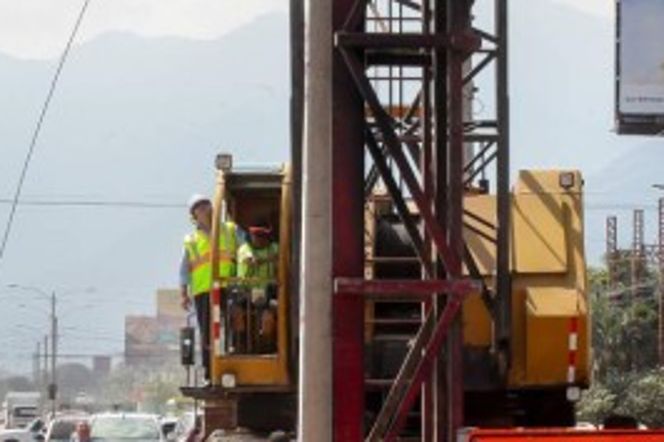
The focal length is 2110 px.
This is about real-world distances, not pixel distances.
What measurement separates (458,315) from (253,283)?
585cm

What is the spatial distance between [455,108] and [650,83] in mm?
49405

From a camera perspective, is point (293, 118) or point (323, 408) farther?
point (293, 118)

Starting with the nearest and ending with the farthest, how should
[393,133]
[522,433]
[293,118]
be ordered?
1. [522,433]
2. [393,133]
3. [293,118]

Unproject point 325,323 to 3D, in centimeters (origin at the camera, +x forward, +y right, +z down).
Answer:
(1191, -4, 58)

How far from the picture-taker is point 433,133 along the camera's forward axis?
12.7 m

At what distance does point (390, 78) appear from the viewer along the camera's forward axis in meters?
13.6

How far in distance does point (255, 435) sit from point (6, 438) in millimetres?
45199

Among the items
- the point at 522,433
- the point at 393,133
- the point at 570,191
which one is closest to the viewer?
the point at 522,433

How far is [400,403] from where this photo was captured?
39.6ft

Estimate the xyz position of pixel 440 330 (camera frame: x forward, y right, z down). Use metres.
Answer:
(12.16, 0.63, 0.63)

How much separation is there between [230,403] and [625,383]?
1789 inches

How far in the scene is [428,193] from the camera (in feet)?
40.9

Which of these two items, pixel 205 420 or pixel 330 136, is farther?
pixel 205 420

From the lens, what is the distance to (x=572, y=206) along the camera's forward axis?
58.0ft

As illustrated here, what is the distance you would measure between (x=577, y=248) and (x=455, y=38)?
550 cm

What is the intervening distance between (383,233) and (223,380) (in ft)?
6.14

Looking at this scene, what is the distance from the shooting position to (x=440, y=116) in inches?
489

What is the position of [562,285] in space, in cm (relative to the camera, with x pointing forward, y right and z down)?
(1723, 189, 53)

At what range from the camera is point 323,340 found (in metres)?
11.9

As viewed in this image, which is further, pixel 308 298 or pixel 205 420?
pixel 205 420

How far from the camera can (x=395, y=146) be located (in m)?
11.8

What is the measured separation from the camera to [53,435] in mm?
44807
